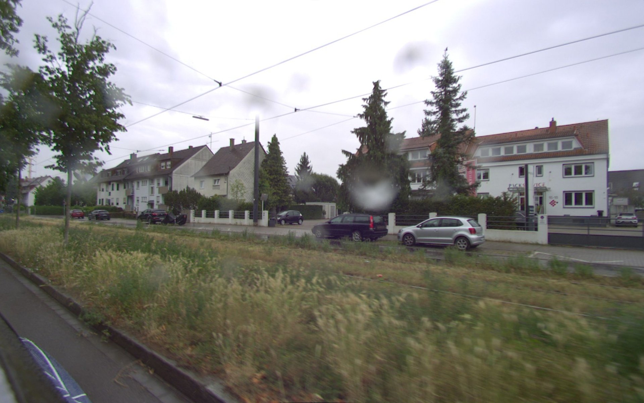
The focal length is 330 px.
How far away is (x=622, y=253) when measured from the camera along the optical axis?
47.0ft

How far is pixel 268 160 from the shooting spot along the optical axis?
45.6 meters

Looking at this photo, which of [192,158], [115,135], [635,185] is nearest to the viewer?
[115,135]

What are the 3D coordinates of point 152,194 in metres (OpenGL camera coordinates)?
(-28.23, 0.89, -57.31)

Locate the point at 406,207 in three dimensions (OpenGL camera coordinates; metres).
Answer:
(5.90, -0.42, -22.01)

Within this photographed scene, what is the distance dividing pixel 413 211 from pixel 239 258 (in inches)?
535

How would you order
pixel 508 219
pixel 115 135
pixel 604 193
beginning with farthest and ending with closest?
1. pixel 604 193
2. pixel 508 219
3. pixel 115 135

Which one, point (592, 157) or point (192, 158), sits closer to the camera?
point (592, 157)

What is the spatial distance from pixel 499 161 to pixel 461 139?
69.9 feet

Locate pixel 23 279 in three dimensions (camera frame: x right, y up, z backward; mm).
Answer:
(-6272, -1649, -7142)

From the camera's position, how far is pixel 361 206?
23895 millimetres

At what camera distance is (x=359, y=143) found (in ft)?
79.0

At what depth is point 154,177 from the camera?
5497cm

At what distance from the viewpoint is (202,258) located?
36.4ft

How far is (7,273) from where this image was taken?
8.06 metres

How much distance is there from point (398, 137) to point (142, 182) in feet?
165

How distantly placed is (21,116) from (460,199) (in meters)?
21.5

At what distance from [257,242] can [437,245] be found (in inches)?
334

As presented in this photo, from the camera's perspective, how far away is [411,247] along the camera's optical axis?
52.2ft

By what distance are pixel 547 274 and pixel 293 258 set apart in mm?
7212

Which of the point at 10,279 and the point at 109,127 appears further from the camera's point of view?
the point at 109,127

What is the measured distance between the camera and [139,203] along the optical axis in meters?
58.9
